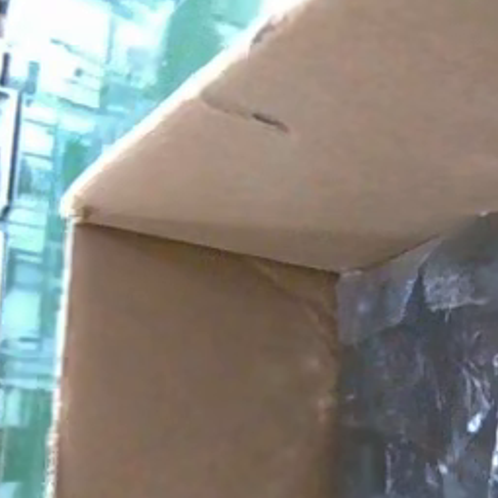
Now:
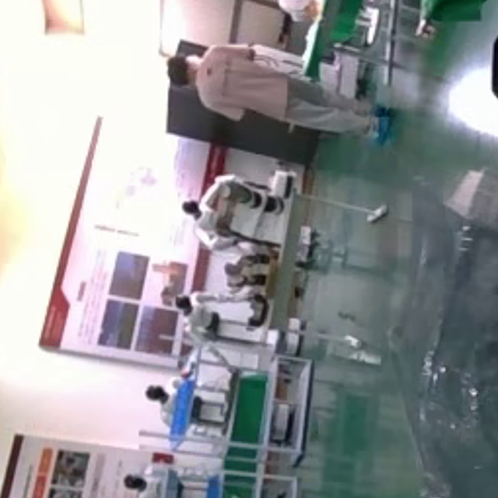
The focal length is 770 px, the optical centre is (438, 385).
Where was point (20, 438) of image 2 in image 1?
out of view
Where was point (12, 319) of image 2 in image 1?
out of view
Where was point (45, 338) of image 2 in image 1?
out of view
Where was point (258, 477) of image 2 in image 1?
out of view
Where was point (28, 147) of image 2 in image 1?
out of view
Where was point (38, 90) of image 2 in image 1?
out of view
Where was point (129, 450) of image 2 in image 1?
out of view
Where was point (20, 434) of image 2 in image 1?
out of view
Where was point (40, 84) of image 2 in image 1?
out of view
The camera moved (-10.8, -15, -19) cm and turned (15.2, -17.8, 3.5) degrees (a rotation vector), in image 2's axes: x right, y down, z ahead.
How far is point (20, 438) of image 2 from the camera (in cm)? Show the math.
Same point in image 1: out of view, so can't triangulate
Depth ≈ 710.0 cm
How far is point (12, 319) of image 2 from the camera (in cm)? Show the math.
Same point in image 1: out of view, so can't triangulate
Depth ≈ 741.1 cm
